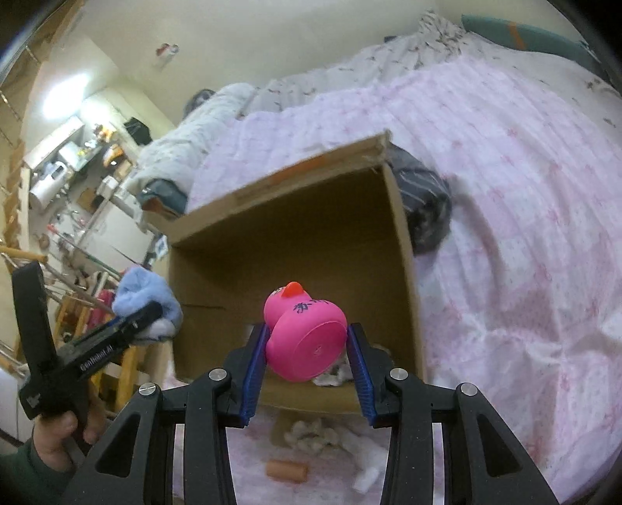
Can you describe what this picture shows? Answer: A black gripper holds a pink rubber duck in front of an open cardboard box on a bed, with a cluttered room visible on the left.
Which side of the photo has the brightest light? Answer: The left side
Tell me how far it is between the pink rubber duck near x=305, y=338 and the point at x=354, y=274. Answer: 173 mm
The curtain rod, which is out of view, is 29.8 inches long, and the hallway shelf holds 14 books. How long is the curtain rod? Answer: 29.8 inches
depth from camera for the pink rubber duck near x=305, y=338 Answer: 103 mm
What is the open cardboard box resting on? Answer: A bed with a pale patterned cover
